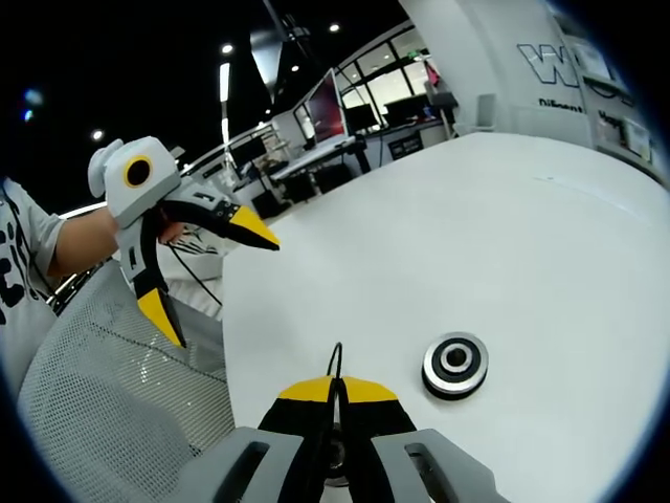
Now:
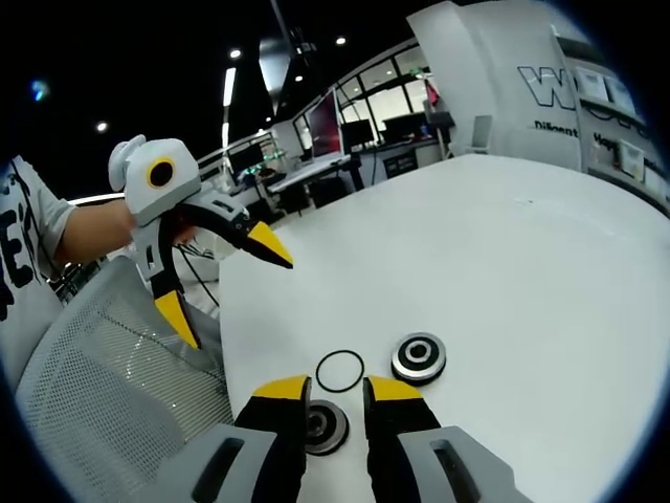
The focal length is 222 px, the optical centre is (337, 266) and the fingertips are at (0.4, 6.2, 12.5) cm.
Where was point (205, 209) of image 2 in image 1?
[186, 202]
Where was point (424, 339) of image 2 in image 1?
[463, 340]
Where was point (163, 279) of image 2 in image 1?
[146, 278]
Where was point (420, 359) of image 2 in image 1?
[459, 368]
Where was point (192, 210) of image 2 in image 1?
[174, 205]
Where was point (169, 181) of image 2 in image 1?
[146, 179]
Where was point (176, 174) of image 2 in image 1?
[153, 171]
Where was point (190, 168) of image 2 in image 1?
[167, 163]
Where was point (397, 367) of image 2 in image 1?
[429, 377]
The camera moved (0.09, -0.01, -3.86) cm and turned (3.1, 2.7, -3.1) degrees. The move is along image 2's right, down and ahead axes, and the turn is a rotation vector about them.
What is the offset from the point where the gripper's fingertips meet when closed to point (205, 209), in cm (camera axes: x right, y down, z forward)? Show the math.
In image 1: (186, 202)
Lens distortion: too large to triangulate
Depth by eye: about 17.5 cm
Right of the camera: about -12.2 cm
Down from the camera: about -5.4 cm
From the fingertips = (right, down, depth) - fingertips = (-12.2, -5.4, 17.5) - (0.4, 6.2, 12.5) = (-12.6, -11.6, 5.0) cm
Between the fingers? no
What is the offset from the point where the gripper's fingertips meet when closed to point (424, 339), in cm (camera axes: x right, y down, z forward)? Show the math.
In image 1: (463, 340)
Lens distortion: too large to triangulate
Depth by eye: about 15.6 cm
Right of the camera: about 6.7 cm
Down from the camera: about 5.6 cm
From the fingertips = (right, down, depth) - fingertips = (6.7, 5.6, 15.6) - (0.4, 6.2, 12.5) = (6.3, -0.6, 3.1) cm
Between the fingers? no
